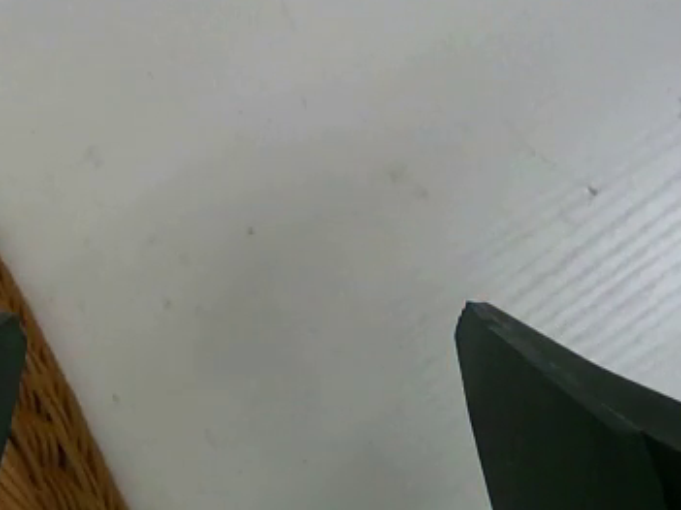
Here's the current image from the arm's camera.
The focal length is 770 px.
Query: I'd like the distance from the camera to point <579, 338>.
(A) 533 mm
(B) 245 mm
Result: (B) 245 mm
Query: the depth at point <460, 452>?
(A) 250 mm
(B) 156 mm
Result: (A) 250 mm
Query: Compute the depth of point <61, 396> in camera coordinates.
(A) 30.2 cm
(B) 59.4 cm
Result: (A) 30.2 cm
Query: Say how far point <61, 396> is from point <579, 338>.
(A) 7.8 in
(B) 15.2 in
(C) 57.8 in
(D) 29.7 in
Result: (A) 7.8 in
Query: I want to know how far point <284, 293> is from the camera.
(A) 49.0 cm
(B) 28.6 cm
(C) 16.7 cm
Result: (B) 28.6 cm
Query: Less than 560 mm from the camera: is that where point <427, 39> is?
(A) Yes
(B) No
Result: (A) Yes
